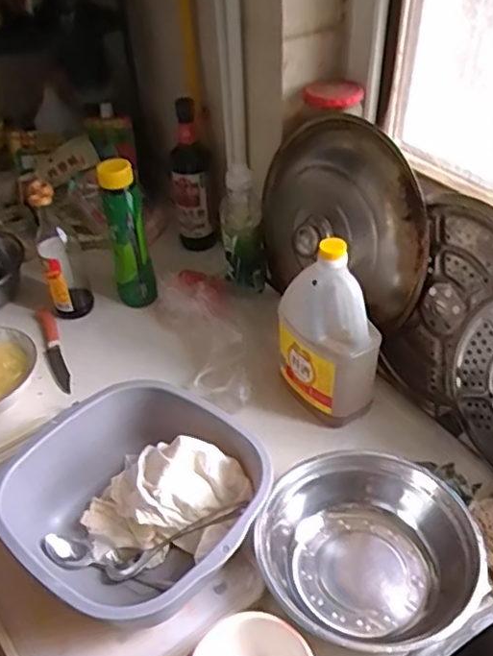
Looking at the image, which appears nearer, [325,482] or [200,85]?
[325,482]

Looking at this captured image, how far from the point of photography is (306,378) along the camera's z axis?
83.0 cm

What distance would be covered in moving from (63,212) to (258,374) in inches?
21.00

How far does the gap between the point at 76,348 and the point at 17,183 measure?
1.359ft

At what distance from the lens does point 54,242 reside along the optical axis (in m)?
0.962

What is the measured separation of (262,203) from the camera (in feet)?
3.276

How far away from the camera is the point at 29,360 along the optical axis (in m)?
0.869

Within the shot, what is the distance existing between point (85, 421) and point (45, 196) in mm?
356

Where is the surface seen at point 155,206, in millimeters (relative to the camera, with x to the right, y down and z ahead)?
(-190, -251, 1289)

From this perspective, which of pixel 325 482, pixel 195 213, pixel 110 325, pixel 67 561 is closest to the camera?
pixel 67 561

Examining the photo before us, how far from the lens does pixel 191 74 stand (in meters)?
1.141

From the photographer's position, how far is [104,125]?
1243 mm

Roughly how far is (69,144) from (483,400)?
36.10 inches

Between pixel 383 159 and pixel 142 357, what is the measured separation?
45.1 cm

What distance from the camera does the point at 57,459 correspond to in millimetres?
681

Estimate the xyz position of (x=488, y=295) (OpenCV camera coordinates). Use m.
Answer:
(0.279, -0.037, 0.725)

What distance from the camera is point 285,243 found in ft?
3.185

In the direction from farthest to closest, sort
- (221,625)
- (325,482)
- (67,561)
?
(325,482), (67,561), (221,625)

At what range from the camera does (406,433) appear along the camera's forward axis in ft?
2.827

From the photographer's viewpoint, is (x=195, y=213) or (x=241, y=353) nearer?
(x=241, y=353)

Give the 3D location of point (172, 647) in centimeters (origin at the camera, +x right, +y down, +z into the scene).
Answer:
(-7.4, 32.1, 59.6)

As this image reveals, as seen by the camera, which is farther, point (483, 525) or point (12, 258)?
point (12, 258)

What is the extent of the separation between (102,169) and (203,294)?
24.4cm
